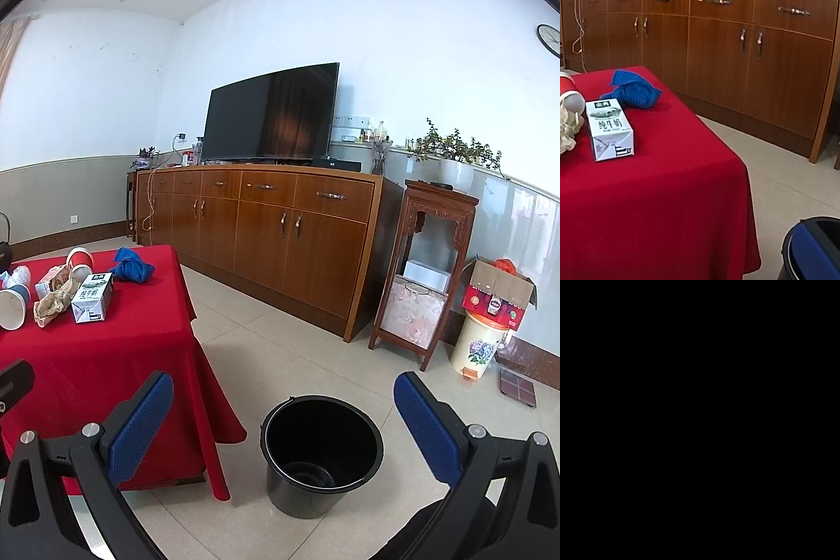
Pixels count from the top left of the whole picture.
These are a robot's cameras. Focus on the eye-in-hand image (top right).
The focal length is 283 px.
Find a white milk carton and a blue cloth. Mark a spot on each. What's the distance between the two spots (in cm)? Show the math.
White milk carton: pixel (610, 134), depth ≈ 35.0 cm
Blue cloth: pixel (634, 90), depth ≈ 49.2 cm
Offset in the image plane ≈ 8.2 cm
Depth offset = 49.2 − 35.0 = 14.2 cm
Straight-line distance = √(offset in the image plane² + depth offset²) = √(8.2² + 14.2²) = 16.4 cm
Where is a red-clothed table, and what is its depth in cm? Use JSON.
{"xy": [596, 214], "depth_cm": 31.6}
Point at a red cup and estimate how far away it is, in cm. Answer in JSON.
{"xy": [562, 93], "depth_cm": 45.2}
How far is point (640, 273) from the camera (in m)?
0.382
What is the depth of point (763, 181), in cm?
106.4
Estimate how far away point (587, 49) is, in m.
2.140
